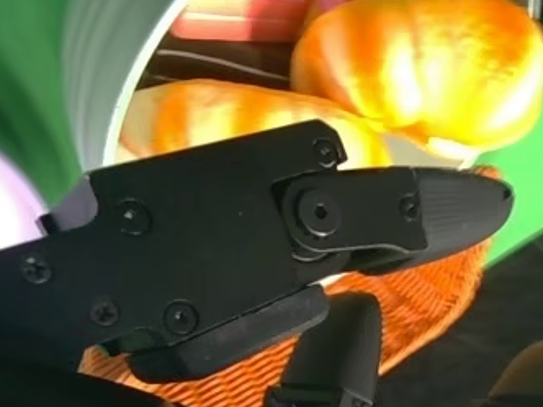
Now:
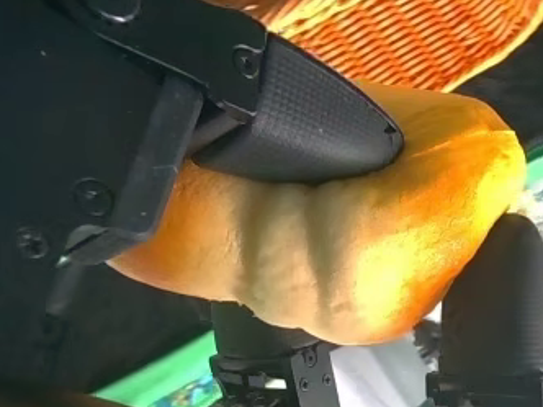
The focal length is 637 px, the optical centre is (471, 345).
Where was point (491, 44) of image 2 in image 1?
[429, 322]
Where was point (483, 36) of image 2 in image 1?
[420, 313]
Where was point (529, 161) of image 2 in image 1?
hidden
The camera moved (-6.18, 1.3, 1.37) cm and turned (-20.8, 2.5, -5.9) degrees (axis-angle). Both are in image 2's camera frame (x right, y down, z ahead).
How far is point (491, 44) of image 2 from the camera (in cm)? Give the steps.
Match in image 1: (429, 322)
Lens distortion: small
With the camera's turn undone = (429, 322) rotated by (20.8, -2.5, 5.9) degrees = (411, 70)
Disparity in x = 411 - 491 = -80 px
Pixels from centre = 411 - 471 = -60 px
Depth = (focal length * move right - pixels from centre * move ahead) / disparity = (637 * (-6.18) - (-60) * 1.37) / (-80) = (-3936.66 - (-82.2)) / (-80) = -3854.46 / (-80) = 48.2 cm
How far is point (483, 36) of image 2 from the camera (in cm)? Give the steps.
Match in image 1: (420, 313)
Lens distortion: small
With the camera's turn undone = (420, 313) rotated by (20.8, -2.5, 5.9) degrees = (402, 58)
Disparity in x = 402 - 483 = -81 px
Pixels from centre = 402 - 471 = -69 px
Depth = (focal length * move right - pixels from centre * move ahead) / disparity = (637 * (-6.18) - (-69) * 1.37) / (-81) = (-3936.66 - (-94.53)) / (-81) = -3842.13 / (-81) = 47.4 cm
